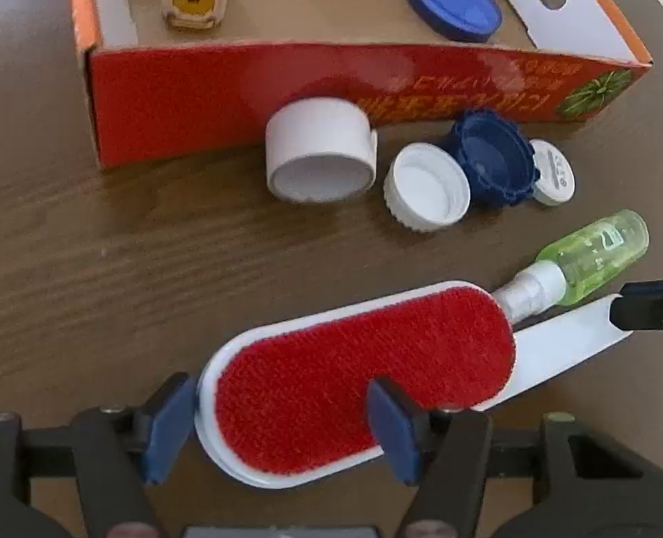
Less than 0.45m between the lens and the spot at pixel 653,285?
Yep

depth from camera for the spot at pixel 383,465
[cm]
Approximately 19.3cm

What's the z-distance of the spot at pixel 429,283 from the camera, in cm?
Approximately 22.9cm

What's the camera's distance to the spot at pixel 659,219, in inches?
Approximately 12.7in

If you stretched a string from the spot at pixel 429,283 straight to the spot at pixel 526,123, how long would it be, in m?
Approximately 0.142m

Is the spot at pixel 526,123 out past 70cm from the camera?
Nope

